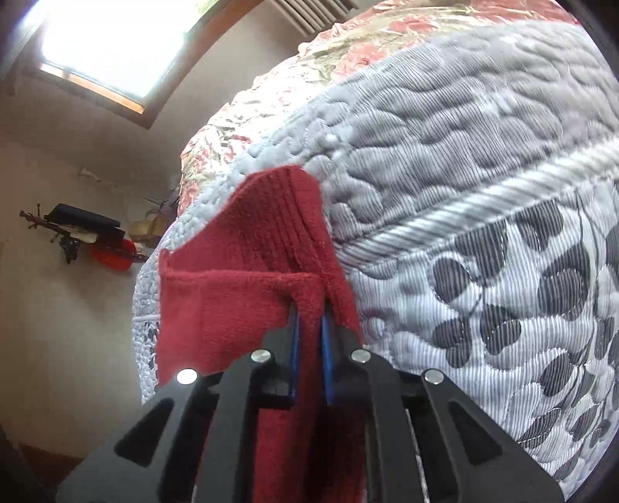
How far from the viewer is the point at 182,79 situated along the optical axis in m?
1.14

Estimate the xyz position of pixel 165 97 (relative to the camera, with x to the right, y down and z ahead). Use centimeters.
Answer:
(-108.7, -116.8, 122.5)

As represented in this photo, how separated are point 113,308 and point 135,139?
1.58 meters

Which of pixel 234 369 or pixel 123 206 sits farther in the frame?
pixel 123 206

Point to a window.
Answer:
(116, 43)

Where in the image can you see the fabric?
(240, 294)

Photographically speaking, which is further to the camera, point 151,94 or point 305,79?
point 151,94

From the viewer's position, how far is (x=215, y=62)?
1.08 meters

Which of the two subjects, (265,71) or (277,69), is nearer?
(277,69)

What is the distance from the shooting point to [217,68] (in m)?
1.13

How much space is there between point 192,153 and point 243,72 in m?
0.72

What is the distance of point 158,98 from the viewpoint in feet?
3.99

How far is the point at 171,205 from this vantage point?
6.544 ft

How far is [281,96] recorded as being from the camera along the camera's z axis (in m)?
0.70

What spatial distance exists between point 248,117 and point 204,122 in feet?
3.51

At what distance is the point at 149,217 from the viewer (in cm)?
219.8

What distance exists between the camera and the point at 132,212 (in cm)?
201.4

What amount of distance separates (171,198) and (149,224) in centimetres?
40.6

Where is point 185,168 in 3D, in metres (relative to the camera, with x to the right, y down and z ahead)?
(-0.670, -0.455, 1.073)
